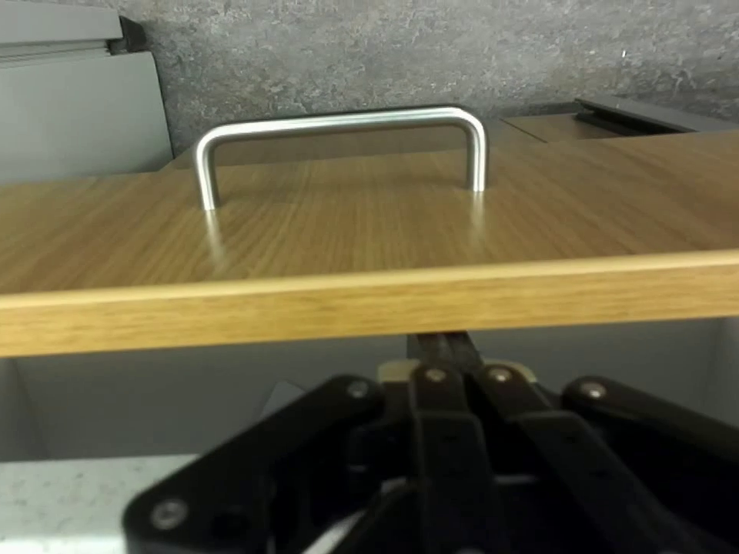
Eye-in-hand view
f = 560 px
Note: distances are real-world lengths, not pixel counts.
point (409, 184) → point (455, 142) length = 20.5 inches.
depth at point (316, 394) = 4.7 inches.
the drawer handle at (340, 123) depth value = 7.3 inches.
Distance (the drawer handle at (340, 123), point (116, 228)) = 3.3 inches.
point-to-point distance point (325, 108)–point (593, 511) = 35.8 inches.
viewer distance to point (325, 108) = 36.6 inches.
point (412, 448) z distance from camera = 3.8 inches.
